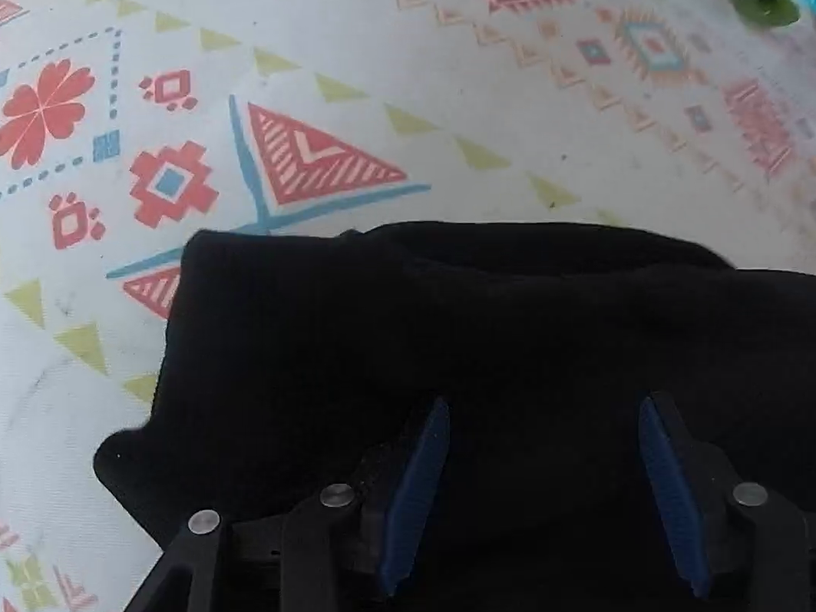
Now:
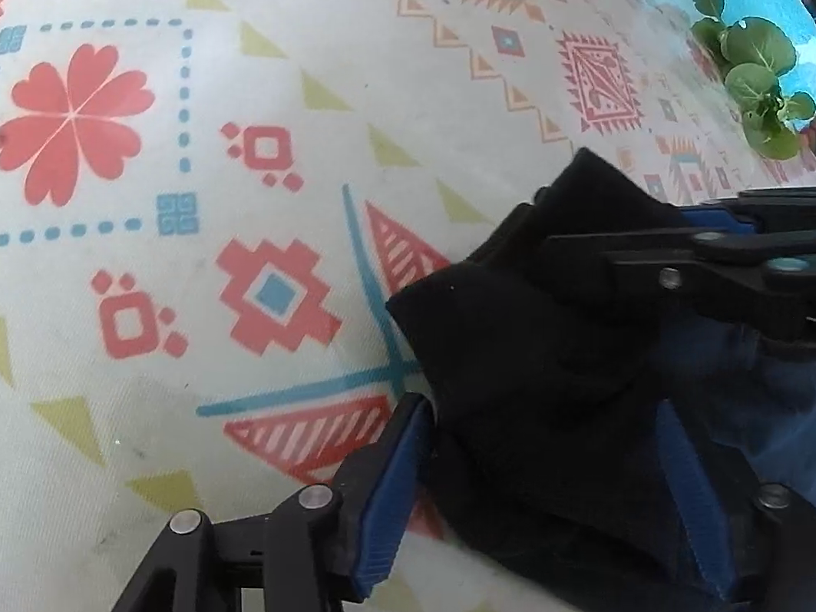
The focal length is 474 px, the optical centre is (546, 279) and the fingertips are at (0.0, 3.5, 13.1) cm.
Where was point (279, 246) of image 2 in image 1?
[175, 148]
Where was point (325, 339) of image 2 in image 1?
[205, 207]
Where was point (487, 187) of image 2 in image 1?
[367, 70]
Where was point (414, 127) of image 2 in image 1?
[296, 41]
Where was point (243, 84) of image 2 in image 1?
[156, 51]
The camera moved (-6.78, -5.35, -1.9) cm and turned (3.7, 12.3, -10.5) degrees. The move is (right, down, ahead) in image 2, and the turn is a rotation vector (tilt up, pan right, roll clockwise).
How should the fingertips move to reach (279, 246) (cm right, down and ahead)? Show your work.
In image 1: (175, 148)
Lens distortion: too large to triangulate
Estimated depth ≈ 11.4 cm
Right of the camera ≈ -7.2 cm
Down from the camera ≈ -0.9 cm
Offset = (right, down, depth) - fingertips = (-7.2, -0.9, 11.4) - (0.0, 3.5, 13.1) = (-7.2, -4.4, -1.7) cm
Between the fingers? no
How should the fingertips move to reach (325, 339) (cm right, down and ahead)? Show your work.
In image 1: (205, 207)
Lens distortion: too large to triangulate
Estimated depth ≈ 11.6 cm
Right of the camera ≈ -5.9 cm
Down from the camera ≈ 1.6 cm
Offset = (right, down, depth) - fingertips = (-5.9, 1.6, 11.6) - (0.0, 3.5, 13.1) = (-5.9, -1.9, -1.5) cm
Between the fingers? no
